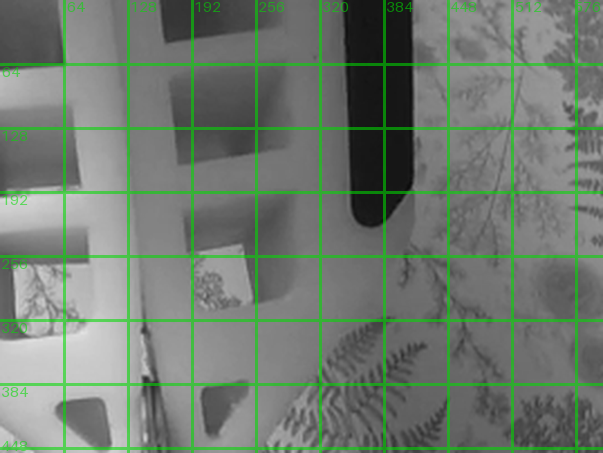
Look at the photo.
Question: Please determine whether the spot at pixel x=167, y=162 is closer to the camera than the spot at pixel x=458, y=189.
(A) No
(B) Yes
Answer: B

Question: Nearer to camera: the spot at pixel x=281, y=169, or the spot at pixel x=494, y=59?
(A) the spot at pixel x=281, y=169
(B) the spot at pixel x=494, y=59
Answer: A

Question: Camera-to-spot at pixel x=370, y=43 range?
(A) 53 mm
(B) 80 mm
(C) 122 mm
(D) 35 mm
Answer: B

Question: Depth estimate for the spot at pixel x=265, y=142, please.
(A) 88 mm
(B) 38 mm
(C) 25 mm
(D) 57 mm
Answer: A

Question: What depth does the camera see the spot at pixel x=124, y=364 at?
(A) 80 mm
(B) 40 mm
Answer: A

